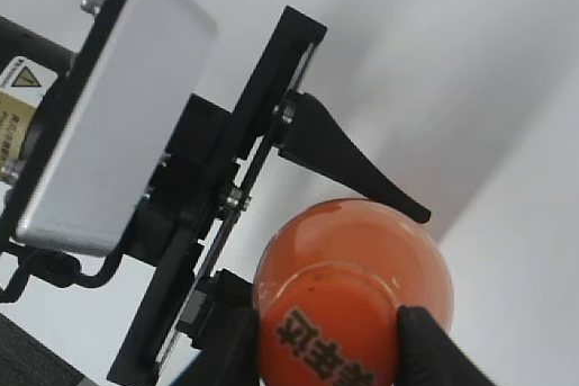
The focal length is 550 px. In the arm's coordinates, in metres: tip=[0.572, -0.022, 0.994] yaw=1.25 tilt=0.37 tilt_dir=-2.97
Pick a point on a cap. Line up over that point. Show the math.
Cap: at (326, 357)
Going straight down, the gripper lands at: (330, 352)
Gap right in the picture ≈ 0.000 m
Gap up in the picture ≈ 0.002 m
Picture right, in the arm's axes = (cos(yaw), sin(yaw)) = (cos(1.25), sin(1.25)) = (0.315, 0.949)
Picture up, in the arm's axes = (-sin(yaw), cos(yaw)) = (-0.949, 0.315)
Move = gap right · picture right + gap up · picture up = 0.000 · (0.315, 0.949) + 0.002 · (-0.949, 0.315) = (-0.002, 0.001) m
Target = tip + move = (0.572, -0.022) + (-0.002, 0.001) = (0.570, -0.021) m
Length of the move = √((-0.002)² + 0.001²) = 0.002 m
Lined up before the move (within 0.02 m)? 0.002 < 0.02, so yes
